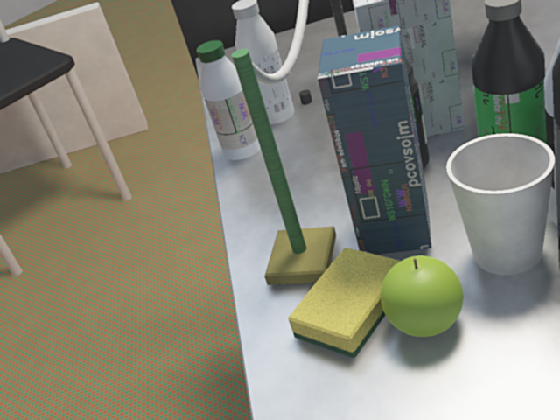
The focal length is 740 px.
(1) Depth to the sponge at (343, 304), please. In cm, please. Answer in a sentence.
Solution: Its depth is about 61.7 cm.
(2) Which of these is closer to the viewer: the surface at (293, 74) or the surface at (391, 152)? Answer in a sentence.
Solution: The surface at (391, 152) sits closer.
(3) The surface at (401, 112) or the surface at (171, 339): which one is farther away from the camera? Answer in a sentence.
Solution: The surface at (171, 339) lies farther out.
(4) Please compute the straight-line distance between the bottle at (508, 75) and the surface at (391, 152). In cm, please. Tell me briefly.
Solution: About 12.5 cm apart.
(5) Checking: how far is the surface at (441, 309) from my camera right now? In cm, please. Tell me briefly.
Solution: Close to 56.3 cm.
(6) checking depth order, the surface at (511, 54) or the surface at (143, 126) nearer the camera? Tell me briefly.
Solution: The surface at (511, 54), I think.
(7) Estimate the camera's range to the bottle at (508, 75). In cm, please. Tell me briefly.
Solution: Around 63.7 cm.
